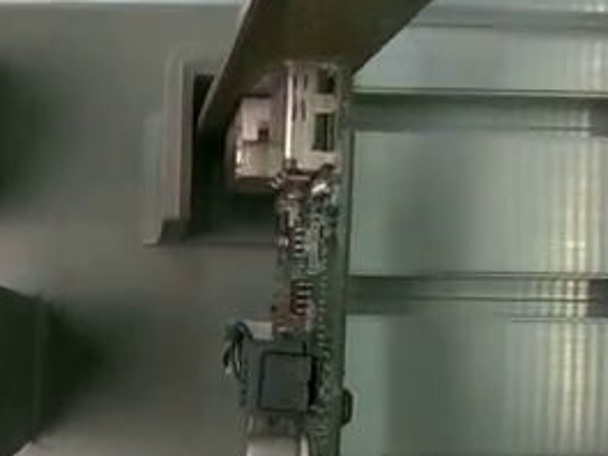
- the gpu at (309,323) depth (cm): 12.3
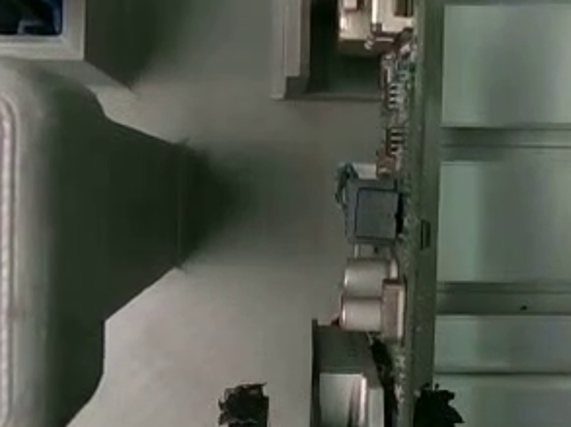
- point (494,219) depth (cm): 19.5
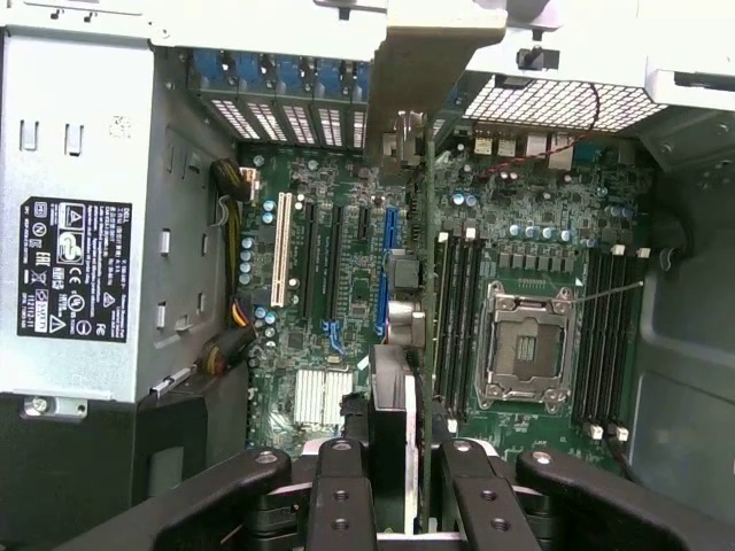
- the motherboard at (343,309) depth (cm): 35.3
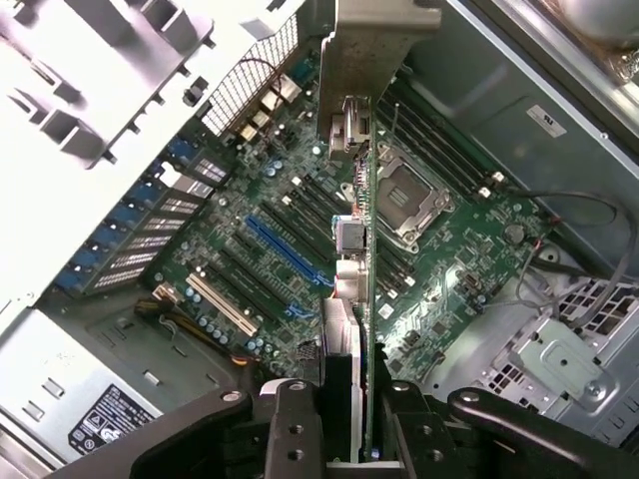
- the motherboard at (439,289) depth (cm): 40.1
